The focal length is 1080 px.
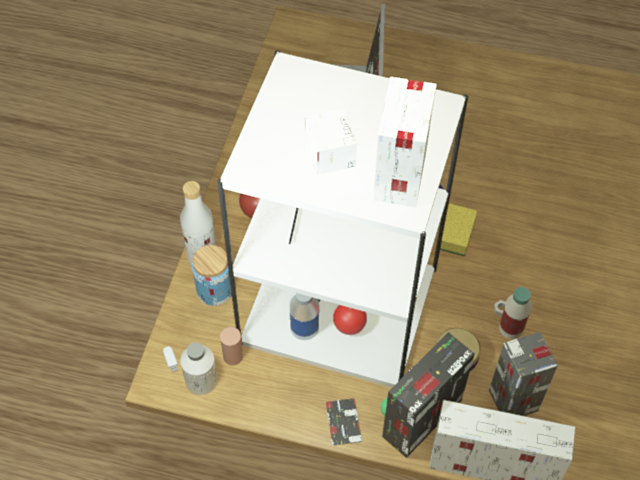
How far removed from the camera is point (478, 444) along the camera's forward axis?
70.19 inches

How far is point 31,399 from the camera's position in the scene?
111.12 inches

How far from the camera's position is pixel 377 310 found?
70.07 inches

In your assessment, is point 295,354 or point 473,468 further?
point 295,354

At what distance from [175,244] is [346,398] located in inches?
48.15

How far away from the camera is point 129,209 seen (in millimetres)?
3150

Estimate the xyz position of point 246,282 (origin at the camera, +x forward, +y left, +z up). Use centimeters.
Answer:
(211.9, 14.4, -8.3)

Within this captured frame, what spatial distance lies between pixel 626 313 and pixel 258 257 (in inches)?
29.45

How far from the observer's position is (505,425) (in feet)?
5.86

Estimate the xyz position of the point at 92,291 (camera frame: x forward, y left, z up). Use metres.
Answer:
(3.000, 0.630, -0.143)

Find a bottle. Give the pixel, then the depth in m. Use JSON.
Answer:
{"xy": [196, 221], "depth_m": 2.009}

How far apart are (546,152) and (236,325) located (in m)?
0.79

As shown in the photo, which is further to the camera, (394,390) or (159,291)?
(159,291)

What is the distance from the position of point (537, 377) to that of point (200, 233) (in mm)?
672

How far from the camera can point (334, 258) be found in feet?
6.01

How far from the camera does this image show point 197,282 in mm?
2032

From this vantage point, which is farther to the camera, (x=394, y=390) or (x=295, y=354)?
(x=295, y=354)

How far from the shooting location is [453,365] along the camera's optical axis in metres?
1.81
